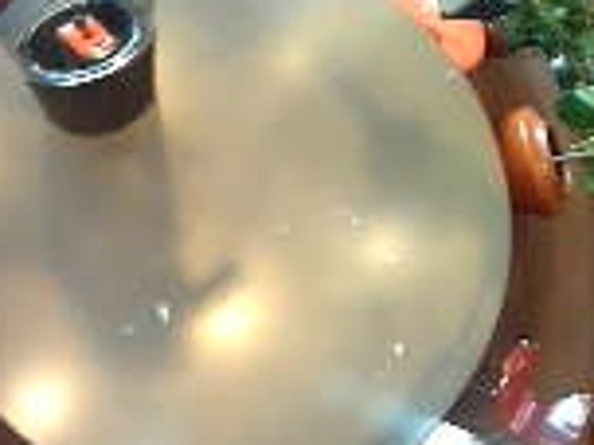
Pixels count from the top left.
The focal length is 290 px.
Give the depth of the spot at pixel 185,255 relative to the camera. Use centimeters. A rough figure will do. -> ~27cm.
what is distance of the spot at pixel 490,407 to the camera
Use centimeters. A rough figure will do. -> ~158cm.
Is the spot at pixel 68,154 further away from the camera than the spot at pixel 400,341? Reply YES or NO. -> NO.
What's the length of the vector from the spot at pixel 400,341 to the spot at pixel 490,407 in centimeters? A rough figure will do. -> ~200cm.
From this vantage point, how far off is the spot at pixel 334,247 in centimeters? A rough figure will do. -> ~34cm.
